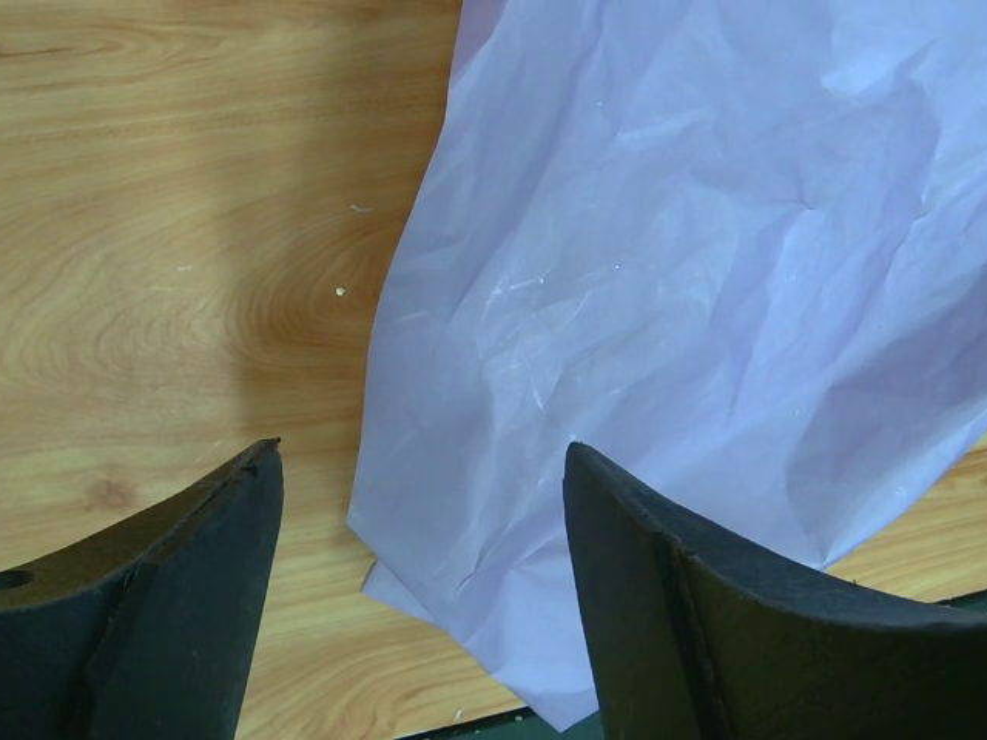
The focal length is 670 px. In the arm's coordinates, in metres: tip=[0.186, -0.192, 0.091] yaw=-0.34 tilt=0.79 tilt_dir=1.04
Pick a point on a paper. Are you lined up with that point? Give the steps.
Paper: at (730, 273)
Where the gripper would land if it went straight down: (407, 438)
Offset right in the picture ≈ 0.092 m
Offset up in the picture ≈ 0.044 m
Picture right, in the arm's axes = (cos(yaw), sin(yaw)) = (cos(-0.34), sin(-0.34)) = (0.943, -0.333)
Picture up, in the arm's axes = (-sin(yaw), cos(yaw)) = (0.333, 0.943)
Move = offset right · picture right + offset up · picture up = 0.092 · (0.943, -0.333) + 0.044 · (0.333, 0.943) = (0.101, 0.011) m
New position = tip + move = (0.186, -0.192) + (0.101, 0.011) = (0.287, -0.181) m
Distance to move = √(0.101² + 0.011²) = 0.102 m
Lined up (within 0.02 m)? 0.102 ≥ 0.02, so no
